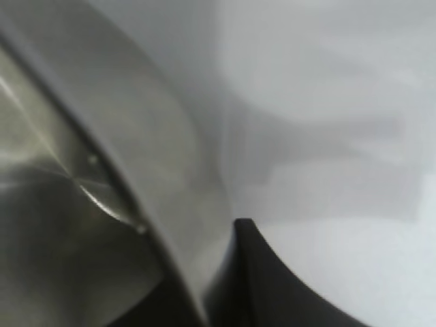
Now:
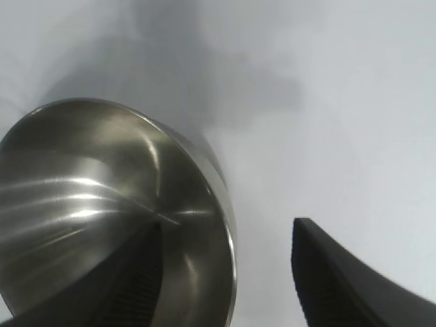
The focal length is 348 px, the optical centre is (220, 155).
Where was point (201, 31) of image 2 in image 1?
out of view
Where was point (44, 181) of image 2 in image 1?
out of view
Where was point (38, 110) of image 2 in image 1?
out of view
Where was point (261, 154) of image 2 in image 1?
[314, 12]
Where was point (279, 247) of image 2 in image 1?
[352, 215]
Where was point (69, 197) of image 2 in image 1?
out of view
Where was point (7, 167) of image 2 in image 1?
out of view
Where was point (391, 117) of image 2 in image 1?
out of view
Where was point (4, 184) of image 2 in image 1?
out of view
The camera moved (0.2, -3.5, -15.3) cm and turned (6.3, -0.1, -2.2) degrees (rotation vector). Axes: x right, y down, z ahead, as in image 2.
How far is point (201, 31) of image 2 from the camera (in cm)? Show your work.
Match in image 1: out of view, so can't triangulate
Estimated depth ≈ 28.9 cm
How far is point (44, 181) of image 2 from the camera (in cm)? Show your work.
Match in image 1: out of view, so can't triangulate
Estimated depth ≈ 26.7 cm
